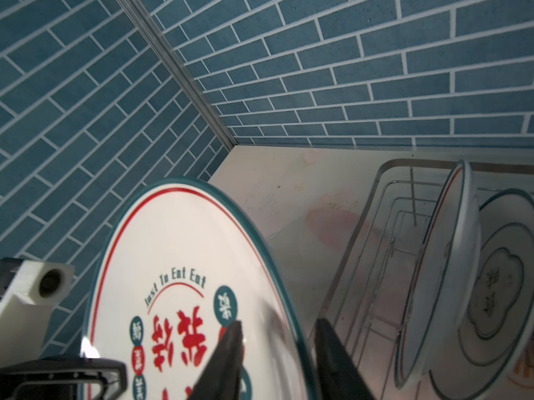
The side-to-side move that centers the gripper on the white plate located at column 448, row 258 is 11 cm to the right.
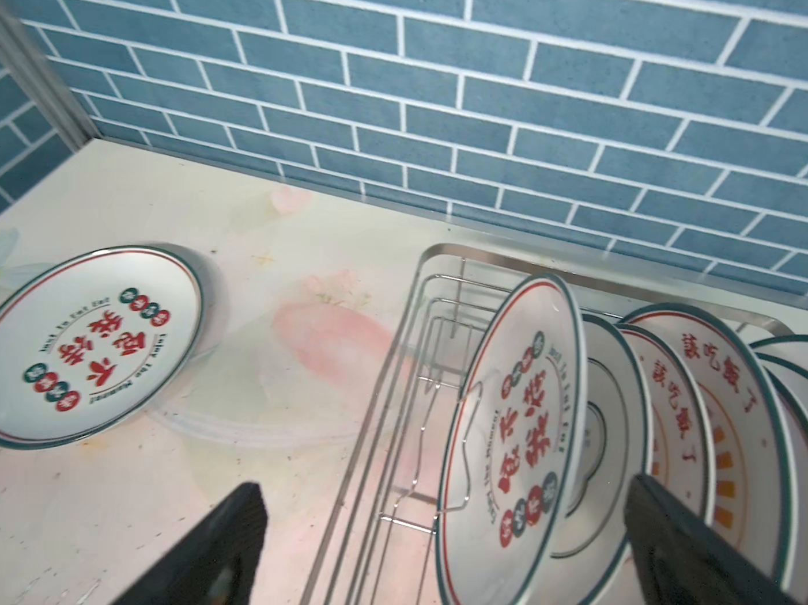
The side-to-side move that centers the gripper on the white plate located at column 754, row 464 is 15 cm to the right.
